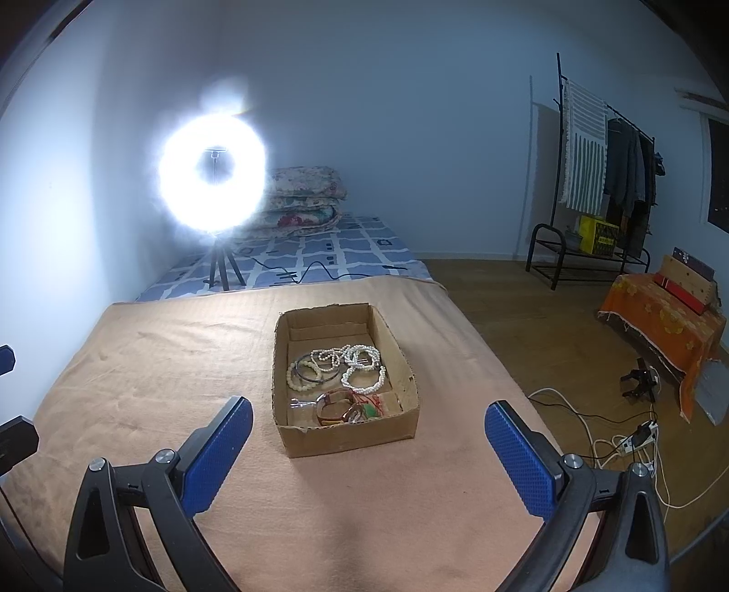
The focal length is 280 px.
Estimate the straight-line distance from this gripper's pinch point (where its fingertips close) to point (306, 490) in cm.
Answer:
22.4

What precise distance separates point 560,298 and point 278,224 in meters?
1.670

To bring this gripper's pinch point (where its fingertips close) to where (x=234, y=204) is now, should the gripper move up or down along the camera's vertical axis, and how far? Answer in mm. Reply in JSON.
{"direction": "up", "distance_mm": 336}

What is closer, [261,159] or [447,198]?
[261,159]

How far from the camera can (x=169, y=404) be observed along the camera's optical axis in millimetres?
360

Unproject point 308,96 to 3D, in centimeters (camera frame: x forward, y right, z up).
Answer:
(125.6, -33.7, 129.9)

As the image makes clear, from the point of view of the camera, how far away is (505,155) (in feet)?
5.226

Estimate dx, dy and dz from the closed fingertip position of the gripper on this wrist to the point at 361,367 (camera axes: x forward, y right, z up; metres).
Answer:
(0.311, -0.007, -0.042)

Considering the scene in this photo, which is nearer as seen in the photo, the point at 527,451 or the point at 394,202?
the point at 527,451

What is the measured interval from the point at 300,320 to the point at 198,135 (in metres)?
0.573

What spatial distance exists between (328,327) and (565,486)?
485 millimetres

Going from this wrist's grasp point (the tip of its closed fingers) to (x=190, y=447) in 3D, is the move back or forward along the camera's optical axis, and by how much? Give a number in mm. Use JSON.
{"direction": "back", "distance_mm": 57}

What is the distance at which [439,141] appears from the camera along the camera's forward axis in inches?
59.47

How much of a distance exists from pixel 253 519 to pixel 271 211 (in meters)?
1.217

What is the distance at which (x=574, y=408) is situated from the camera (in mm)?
735

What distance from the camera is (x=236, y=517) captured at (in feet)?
0.750

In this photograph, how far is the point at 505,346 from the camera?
42.28 inches

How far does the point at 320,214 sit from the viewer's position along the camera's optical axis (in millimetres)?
1224

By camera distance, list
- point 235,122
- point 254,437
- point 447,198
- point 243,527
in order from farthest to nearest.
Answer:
point 447,198 → point 235,122 → point 254,437 → point 243,527

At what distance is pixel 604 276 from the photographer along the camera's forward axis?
6.009 ft

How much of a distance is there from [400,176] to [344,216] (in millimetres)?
445

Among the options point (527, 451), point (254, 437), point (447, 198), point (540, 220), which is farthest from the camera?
point (540, 220)

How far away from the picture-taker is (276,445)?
1.057 feet

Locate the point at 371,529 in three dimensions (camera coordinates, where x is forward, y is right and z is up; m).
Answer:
(0.233, 0.006, -0.222)

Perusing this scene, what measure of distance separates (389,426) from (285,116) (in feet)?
5.634

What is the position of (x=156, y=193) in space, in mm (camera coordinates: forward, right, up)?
(811, -833, 493)

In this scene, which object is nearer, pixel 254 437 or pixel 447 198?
pixel 254 437
